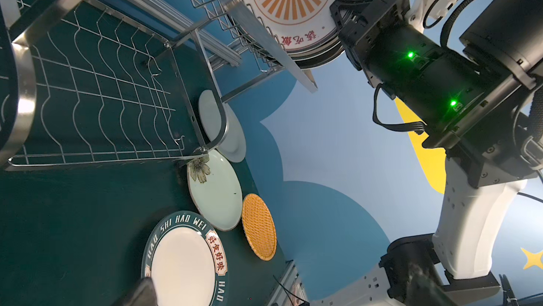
(1) After going 60 cm forward, am I still short of the dish rack seen at (80, 88)? Return a boolean.
Solution: False
(2) does the tool need to go right to center on the dish rack seen at (80, 88)
Return a boolean.
Solution: False
